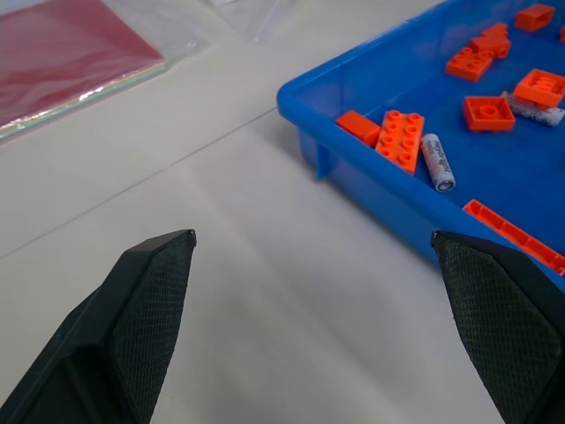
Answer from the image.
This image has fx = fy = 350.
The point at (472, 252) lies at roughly 8.1 cm from the camera.
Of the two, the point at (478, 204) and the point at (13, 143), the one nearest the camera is the point at (478, 204).
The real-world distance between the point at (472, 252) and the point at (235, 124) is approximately 25.6 cm.
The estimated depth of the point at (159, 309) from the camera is 7.4 cm.
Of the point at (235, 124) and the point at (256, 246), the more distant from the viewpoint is the point at (235, 124).
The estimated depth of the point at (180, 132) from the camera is 30.6 cm.
